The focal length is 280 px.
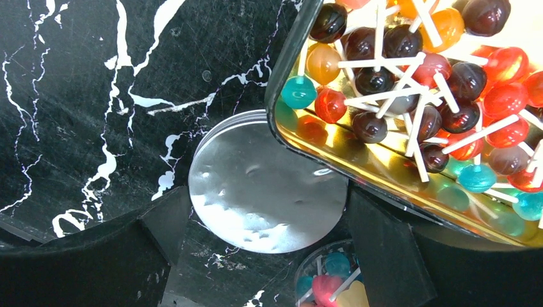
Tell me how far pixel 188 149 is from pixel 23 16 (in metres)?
0.091

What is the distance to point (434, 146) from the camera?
4.81 inches

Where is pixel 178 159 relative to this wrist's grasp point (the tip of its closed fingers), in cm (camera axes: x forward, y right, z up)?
(0.1, -4.9, 1.7)

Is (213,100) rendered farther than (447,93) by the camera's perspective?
Yes

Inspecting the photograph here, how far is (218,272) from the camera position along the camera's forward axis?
0.628 ft

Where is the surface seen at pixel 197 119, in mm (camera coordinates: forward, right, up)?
(139, -37, 19)

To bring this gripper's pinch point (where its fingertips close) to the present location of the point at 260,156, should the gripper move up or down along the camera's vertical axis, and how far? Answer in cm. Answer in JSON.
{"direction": "up", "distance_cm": 1.9}

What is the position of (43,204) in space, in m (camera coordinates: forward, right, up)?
(0.173, -0.144, -0.031)

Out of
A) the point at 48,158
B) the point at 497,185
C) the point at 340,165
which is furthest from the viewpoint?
the point at 48,158

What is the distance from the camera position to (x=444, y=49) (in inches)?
3.98

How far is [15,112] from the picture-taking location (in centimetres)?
14.4

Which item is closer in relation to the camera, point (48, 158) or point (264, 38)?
point (264, 38)

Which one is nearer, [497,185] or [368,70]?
[368,70]

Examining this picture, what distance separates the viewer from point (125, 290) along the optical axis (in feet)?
0.274

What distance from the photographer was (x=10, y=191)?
0.558 ft

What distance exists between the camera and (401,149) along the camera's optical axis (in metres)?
0.132

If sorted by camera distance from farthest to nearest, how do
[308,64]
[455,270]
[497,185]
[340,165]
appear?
[497,185] → [308,64] → [340,165] → [455,270]

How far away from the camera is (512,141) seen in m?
0.114

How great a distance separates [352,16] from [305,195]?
8.3 cm

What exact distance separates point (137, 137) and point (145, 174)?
0.023 meters

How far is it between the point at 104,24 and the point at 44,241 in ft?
0.527

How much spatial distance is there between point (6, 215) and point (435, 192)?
25.3 cm

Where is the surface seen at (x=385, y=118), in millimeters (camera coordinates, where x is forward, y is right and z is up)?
(123, 51, 17)

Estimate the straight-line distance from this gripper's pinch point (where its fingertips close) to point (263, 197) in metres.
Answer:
0.007

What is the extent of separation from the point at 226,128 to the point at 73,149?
0.304 ft

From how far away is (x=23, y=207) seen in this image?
17.5 centimetres

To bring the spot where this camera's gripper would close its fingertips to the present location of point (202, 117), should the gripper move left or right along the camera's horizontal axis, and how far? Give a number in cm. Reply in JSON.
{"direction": "left", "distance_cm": 3.3}
